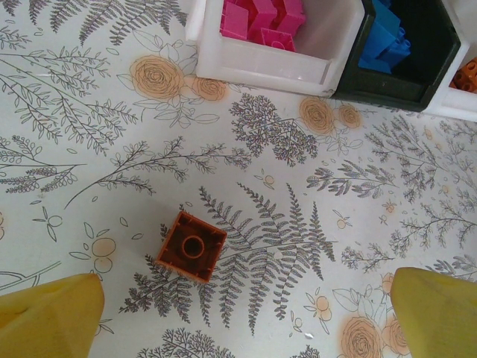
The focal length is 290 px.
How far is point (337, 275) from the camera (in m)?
0.226
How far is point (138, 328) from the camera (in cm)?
16.3
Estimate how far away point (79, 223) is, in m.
0.168
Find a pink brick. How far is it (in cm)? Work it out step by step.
Pixel: (291, 18)
Edges: (276, 17), (305, 17)
Size in the image = 305 - 276 = 29 px
Real size ~ 2.6 cm
Depth = focal length * real size / size in the image = 290 * 2.6 / 29 = 26.0 cm
